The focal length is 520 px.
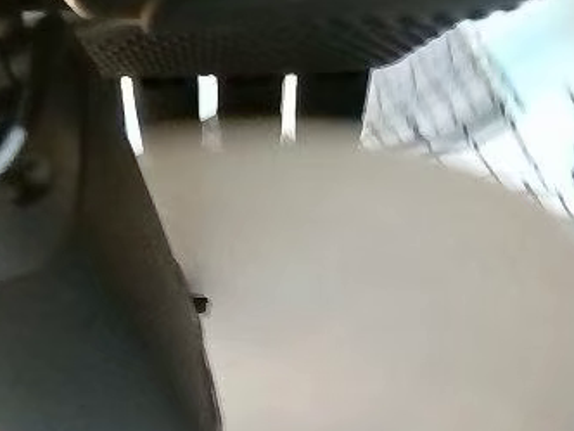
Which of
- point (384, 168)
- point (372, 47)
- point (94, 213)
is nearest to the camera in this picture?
point (94, 213)

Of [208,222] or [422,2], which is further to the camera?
[208,222]

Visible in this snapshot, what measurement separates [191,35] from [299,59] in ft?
0.070

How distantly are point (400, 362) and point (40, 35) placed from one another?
12.8 centimetres

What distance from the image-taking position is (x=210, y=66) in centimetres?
8.5

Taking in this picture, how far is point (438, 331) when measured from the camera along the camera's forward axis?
144mm

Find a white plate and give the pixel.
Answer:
(407, 353)

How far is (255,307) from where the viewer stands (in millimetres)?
143

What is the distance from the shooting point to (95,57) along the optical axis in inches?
2.95

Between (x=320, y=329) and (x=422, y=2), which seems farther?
(x=320, y=329)

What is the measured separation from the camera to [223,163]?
0.118m

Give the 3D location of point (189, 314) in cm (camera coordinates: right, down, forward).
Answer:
(-1.5, 1.5, 7.6)

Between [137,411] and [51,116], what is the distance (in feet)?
0.132

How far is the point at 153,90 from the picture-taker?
0.115m

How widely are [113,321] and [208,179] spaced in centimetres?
6.6

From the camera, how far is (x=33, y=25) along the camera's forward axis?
51 mm

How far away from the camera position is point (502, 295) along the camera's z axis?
0.446 feet

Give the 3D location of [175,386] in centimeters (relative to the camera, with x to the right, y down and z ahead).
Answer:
(-1.6, 2.4, 7.0)
